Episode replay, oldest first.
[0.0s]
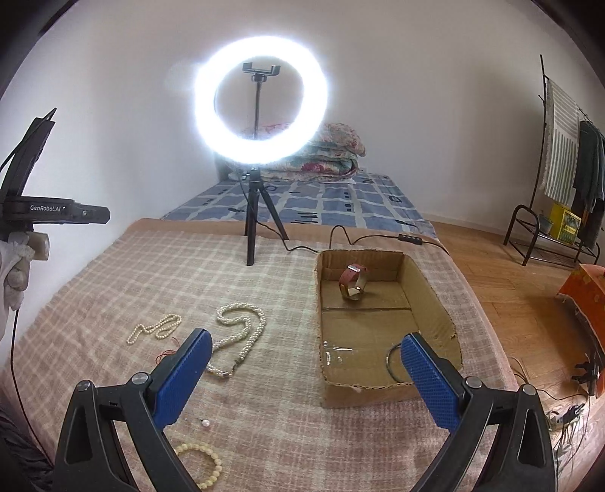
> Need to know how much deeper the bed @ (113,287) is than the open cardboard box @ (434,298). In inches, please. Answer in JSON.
{"value_in": 3.2}
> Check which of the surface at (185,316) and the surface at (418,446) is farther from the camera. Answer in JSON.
{"value": "surface at (185,316)"}
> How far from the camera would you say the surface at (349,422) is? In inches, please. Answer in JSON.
{"value_in": 8.5}
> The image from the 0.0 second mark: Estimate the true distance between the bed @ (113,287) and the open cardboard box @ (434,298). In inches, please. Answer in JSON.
{"value_in": 24.5}
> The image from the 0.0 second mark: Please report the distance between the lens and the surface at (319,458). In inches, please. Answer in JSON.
{"value_in": 7.0}
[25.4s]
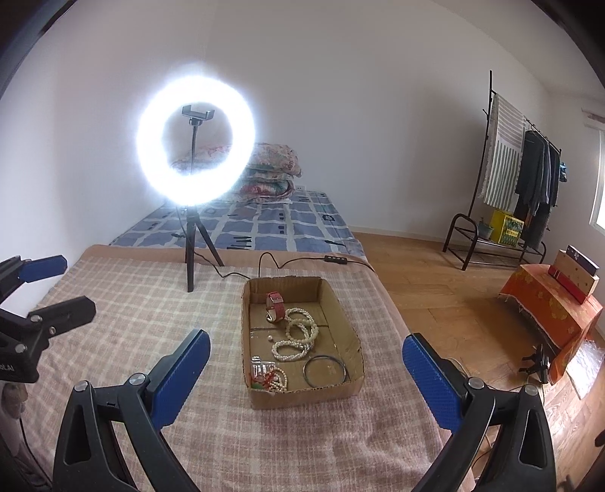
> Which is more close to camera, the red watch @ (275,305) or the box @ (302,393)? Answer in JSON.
{"value": "box"}
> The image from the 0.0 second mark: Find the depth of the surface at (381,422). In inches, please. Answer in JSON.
{"value_in": 8.3}
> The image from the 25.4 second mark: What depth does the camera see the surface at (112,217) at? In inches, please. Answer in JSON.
{"value_in": 27.6}
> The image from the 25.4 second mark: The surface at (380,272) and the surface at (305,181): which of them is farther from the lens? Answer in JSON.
{"value": "surface at (305,181)"}
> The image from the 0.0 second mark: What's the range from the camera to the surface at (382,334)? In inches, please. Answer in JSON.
{"value_in": 12.6}
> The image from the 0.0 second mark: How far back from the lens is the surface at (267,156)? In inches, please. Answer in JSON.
{"value_in": 16.5}
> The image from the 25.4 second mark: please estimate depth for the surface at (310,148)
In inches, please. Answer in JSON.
{"value_in": 61.4}
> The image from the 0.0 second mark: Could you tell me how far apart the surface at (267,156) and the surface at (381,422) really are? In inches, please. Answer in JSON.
{"value_in": 18.7}
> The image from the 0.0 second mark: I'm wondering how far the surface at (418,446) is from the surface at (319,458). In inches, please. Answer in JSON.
{"value_in": 4.4}
